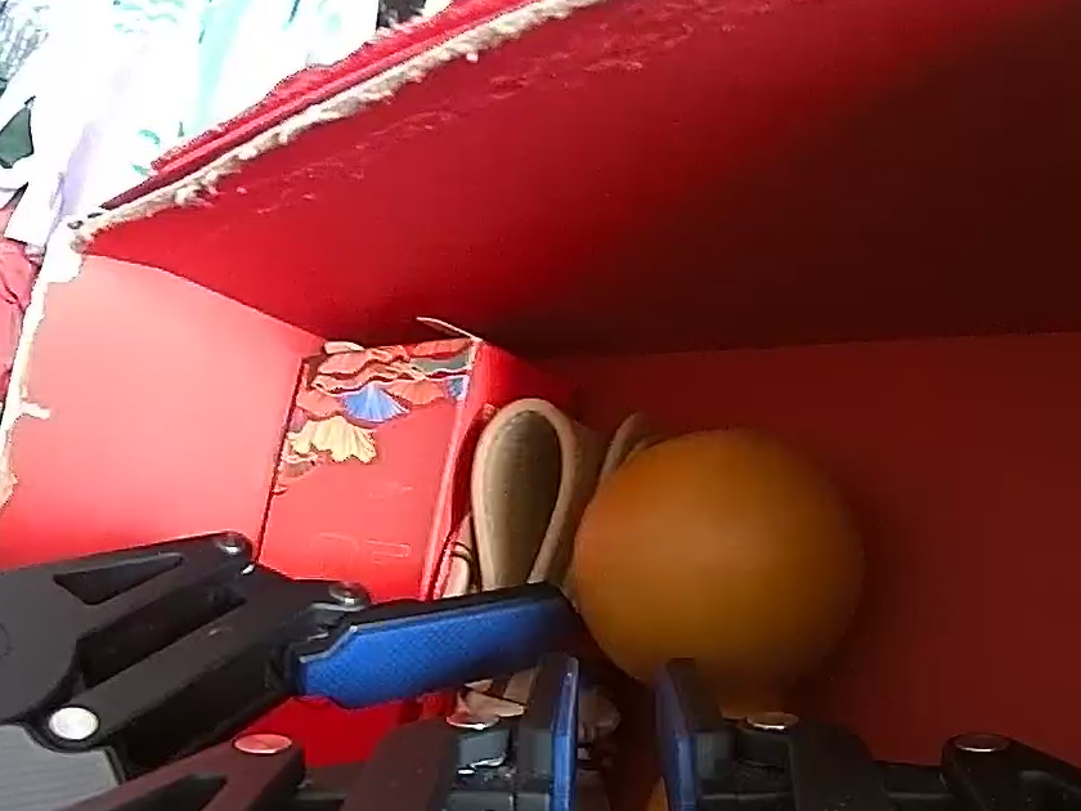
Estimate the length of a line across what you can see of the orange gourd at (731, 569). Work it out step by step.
Real size: about 5.7 cm
Edge pixels: (584, 512), (853, 617)
Size in pixels = sqrt((853 - 584)^2 + (617 - 512)^2) = 289 px
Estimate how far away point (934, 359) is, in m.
0.212
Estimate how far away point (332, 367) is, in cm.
27.6
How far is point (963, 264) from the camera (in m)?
0.175
